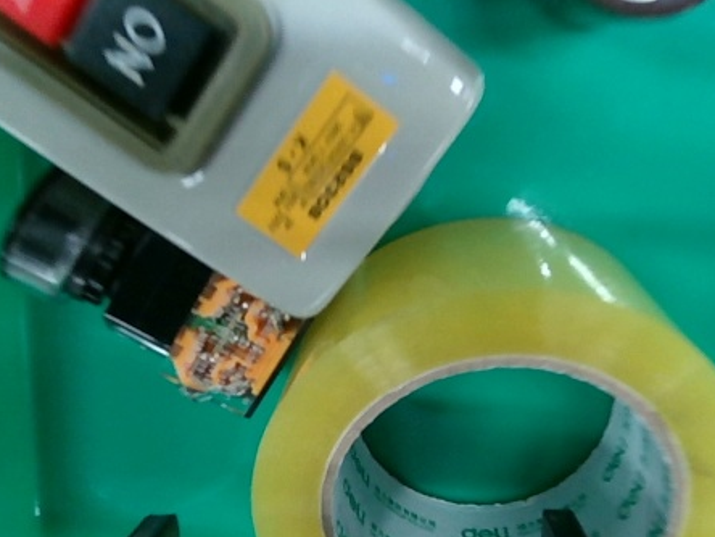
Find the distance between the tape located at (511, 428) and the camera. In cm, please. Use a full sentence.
Seen from the camera, the tape located at (511, 428) lies at a depth of 18cm.
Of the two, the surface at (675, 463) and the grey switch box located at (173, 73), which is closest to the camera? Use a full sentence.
Of the surface at (675, 463) and the grey switch box located at (173, 73), the lower depth value goes to the grey switch box located at (173, 73).
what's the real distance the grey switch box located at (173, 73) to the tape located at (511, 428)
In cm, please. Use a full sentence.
distance from the grey switch box located at (173, 73) to the tape located at (511, 428) is roughly 13cm
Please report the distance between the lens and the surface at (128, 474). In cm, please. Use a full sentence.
Along the camera's viewing axis, the surface at (128, 474) is 20cm out.
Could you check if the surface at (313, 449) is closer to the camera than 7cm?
No.
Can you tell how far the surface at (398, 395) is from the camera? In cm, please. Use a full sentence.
The surface at (398, 395) has a depth from the camera of 12cm.
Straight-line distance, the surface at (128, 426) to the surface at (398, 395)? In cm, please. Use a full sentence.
The vector from the surface at (128, 426) to the surface at (398, 395) has a length of 10cm.
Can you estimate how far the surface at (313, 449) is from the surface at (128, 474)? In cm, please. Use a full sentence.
Taking depth into account, the surface at (128, 474) and the surface at (313, 449) are 9cm apart.
